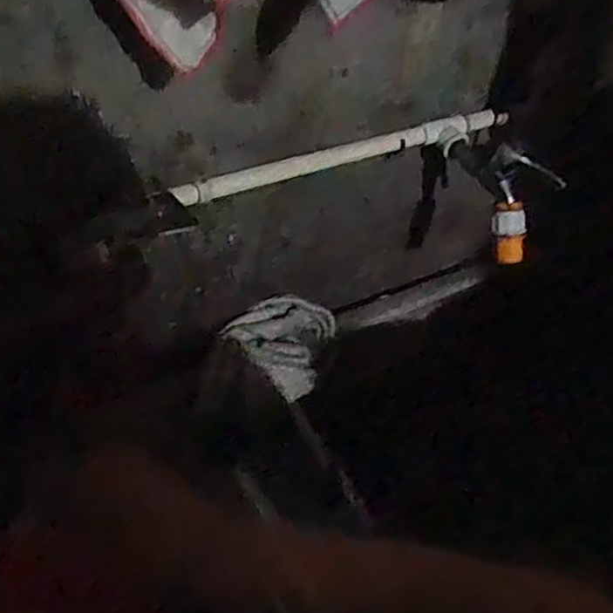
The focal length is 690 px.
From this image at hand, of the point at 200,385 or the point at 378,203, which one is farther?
the point at 378,203

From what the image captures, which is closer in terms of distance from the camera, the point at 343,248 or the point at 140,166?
the point at 140,166

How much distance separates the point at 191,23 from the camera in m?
0.47

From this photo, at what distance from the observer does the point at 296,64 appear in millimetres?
646

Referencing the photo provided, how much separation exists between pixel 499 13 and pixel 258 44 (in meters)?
0.30

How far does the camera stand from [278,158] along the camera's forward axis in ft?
2.24

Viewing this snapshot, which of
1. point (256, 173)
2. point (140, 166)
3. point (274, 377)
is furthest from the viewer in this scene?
point (274, 377)

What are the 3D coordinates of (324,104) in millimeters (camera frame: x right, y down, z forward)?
(18, -204, 689)

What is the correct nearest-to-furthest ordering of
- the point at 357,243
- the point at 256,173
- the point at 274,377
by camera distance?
the point at 256,173 → the point at 274,377 → the point at 357,243

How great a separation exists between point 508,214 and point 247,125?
0.953ft

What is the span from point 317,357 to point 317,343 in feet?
0.05

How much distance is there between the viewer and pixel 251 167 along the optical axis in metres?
0.67

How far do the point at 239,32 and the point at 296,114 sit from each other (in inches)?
4.23

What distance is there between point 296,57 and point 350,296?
34.1 centimetres

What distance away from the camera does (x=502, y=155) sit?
2.336 ft

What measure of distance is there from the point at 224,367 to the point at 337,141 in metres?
0.27

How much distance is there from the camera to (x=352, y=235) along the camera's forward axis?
83.9cm

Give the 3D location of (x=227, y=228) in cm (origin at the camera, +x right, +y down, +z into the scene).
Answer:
(-8.3, -8.1, 71.4)

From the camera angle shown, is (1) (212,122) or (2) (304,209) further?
(2) (304,209)

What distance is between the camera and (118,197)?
496 millimetres

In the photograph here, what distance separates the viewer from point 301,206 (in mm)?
761

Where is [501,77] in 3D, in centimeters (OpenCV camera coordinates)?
(22.5, -26.6, 81.1)

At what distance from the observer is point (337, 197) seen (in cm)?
78.3
